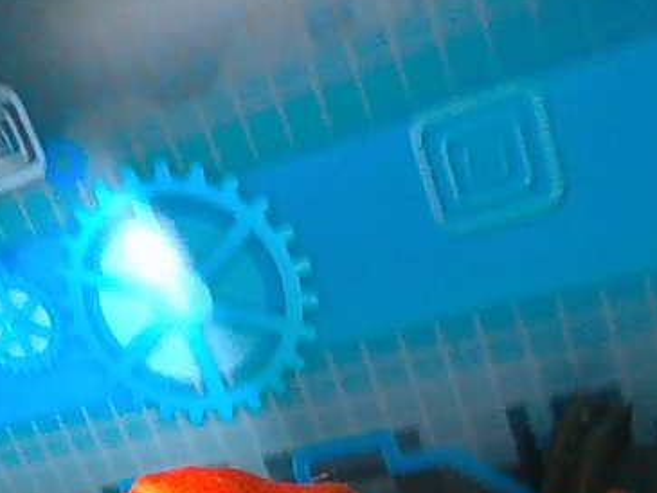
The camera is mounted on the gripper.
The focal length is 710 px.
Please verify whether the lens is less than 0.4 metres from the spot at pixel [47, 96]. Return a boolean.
false
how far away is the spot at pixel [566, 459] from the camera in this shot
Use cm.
62.6 centimetres
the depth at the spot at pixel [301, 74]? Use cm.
64.0 centimetres
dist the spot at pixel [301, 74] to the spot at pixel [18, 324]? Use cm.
42.3 centimetres
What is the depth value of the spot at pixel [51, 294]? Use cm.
74.4 centimetres
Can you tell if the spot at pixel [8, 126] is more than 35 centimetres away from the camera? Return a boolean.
true
